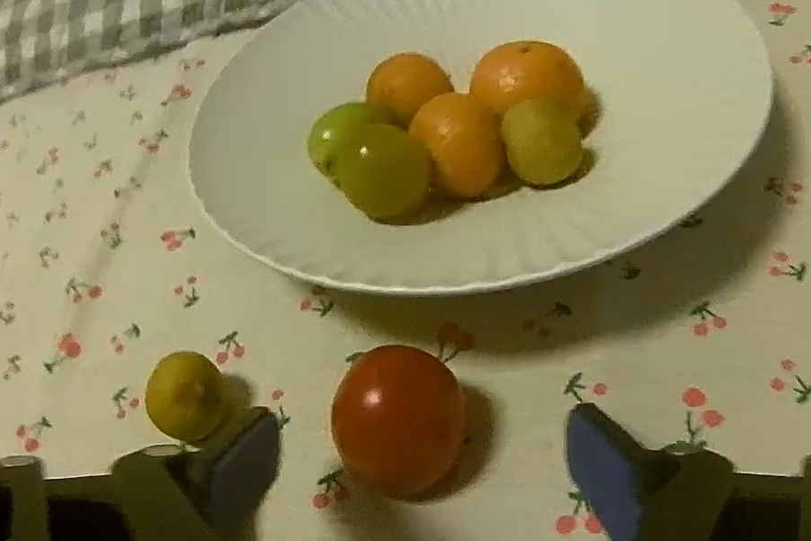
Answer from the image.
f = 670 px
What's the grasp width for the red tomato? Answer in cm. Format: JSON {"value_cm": 3.4}
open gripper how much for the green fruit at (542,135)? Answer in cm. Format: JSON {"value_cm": 2.5}
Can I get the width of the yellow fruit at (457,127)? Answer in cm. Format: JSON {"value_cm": 2.5}
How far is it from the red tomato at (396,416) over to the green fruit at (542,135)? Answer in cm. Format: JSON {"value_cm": 10.1}
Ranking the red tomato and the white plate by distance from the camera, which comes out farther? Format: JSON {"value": "white plate"}
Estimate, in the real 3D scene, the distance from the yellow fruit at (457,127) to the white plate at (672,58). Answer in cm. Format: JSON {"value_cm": 9.1}
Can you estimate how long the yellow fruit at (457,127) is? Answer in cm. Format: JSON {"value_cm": 3.6}
